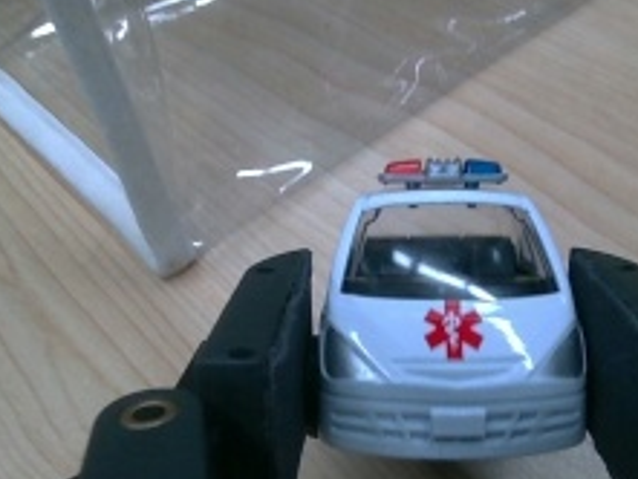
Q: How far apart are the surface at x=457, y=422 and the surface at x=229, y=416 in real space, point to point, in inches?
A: 1.1
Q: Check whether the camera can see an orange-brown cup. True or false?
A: false
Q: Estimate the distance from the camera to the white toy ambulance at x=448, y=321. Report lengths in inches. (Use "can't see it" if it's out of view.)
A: 3.1
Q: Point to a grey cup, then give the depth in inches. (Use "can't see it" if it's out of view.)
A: can't see it
